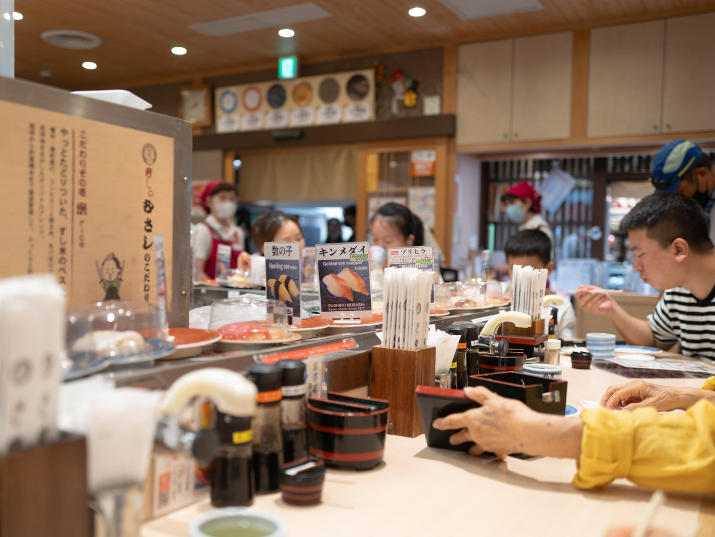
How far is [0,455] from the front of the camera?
0.64 meters

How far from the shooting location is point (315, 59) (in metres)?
6.92

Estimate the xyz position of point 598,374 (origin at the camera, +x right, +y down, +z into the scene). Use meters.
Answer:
(0.85, 0.38, 2.34)

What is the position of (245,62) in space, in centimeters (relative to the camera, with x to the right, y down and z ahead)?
(-125, -227, 714)

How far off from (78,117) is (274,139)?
5.95 meters

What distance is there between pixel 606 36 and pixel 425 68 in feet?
5.28

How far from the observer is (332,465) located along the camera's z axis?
3.95ft

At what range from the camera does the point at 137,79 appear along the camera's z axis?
7.93 m

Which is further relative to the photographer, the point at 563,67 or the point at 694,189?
the point at 563,67

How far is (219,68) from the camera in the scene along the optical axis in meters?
7.37

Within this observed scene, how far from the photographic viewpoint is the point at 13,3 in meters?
1.63

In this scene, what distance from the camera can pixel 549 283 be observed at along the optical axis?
6.21 metres

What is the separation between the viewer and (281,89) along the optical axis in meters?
7.05

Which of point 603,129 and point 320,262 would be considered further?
point 603,129

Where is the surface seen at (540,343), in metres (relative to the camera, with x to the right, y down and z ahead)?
(0.62, 0.26, 2.26)

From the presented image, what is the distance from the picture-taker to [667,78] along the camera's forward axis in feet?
18.2

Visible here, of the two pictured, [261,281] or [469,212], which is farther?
[469,212]

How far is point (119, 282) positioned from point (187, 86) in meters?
6.78

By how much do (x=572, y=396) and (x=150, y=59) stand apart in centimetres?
644

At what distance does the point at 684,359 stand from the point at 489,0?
353 centimetres

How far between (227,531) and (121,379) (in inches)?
14.2

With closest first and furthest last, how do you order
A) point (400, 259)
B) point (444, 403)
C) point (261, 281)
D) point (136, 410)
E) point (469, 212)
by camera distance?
point (136, 410)
point (444, 403)
point (400, 259)
point (261, 281)
point (469, 212)

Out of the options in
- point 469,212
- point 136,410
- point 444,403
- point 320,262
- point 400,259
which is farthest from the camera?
point 469,212
